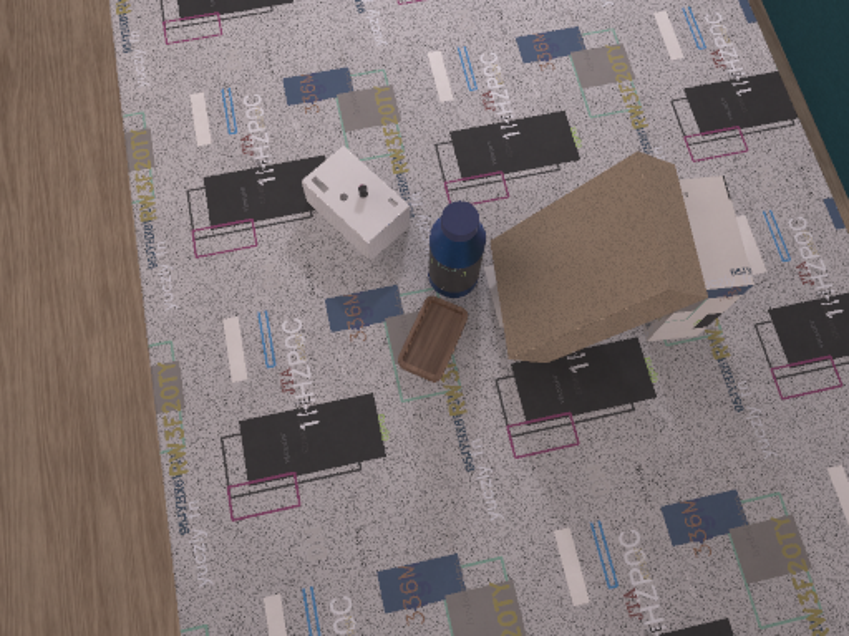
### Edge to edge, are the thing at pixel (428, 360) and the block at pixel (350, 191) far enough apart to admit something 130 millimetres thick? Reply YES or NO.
NO

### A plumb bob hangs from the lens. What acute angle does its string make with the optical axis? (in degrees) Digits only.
19

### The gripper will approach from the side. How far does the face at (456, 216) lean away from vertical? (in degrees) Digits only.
90

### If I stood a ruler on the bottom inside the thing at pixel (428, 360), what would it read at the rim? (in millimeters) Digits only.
8

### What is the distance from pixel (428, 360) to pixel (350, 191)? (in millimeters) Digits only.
168

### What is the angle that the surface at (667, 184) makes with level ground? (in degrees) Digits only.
36

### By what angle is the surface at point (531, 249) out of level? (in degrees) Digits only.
54

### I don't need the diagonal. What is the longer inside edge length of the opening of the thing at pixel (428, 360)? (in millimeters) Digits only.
64

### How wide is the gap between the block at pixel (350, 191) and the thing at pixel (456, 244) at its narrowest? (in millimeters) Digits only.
40

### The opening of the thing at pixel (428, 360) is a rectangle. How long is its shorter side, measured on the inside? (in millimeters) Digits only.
34

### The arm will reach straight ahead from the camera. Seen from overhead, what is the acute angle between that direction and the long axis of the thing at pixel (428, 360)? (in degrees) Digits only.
22

